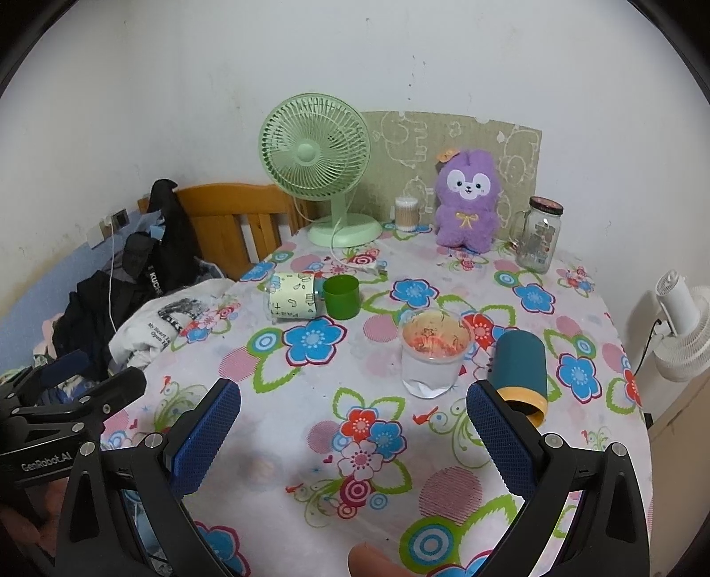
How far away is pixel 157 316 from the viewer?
0.521m

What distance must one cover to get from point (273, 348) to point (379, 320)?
0.150 metres

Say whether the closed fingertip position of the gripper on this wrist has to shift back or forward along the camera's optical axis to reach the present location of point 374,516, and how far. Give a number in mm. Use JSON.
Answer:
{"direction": "forward", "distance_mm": 51}

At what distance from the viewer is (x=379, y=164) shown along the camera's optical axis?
1.955 ft

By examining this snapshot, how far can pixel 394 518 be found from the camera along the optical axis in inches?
6.97

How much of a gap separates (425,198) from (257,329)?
0.482 metres

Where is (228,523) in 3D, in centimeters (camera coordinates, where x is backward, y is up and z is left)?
(-16.8, -19.9, 11.3)

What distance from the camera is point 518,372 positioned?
223 millimetres

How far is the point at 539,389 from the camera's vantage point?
0.667 ft

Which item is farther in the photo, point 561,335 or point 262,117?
point 262,117

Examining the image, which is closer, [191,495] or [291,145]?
[191,495]

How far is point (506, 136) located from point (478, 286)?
353mm

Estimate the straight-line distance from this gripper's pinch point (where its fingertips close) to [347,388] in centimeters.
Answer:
17.6

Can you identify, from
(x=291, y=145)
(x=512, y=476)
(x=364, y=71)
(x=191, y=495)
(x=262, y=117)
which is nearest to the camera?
(x=512, y=476)

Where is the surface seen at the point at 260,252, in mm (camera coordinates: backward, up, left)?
(-863, 172, 310)

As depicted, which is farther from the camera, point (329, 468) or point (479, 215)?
point (479, 215)

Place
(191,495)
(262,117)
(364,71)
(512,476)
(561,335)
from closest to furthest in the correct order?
(512,476), (191,495), (561,335), (364,71), (262,117)

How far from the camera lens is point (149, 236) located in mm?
749

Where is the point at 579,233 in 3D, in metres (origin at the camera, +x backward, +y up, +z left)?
(-0.482, 0.173, -0.553)

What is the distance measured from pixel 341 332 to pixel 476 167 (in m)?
0.435

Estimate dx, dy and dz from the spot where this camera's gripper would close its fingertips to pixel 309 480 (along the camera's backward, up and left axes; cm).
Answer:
(-8.2, -12.5, 4.2)

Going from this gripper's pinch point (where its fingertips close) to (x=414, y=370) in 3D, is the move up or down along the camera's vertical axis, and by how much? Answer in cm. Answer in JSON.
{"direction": "down", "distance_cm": 2.8}

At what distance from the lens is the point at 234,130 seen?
649mm

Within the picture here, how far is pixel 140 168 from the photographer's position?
0.868m

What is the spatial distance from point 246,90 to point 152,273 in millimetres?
667

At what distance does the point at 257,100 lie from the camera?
572 millimetres

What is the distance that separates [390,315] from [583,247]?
55.8cm
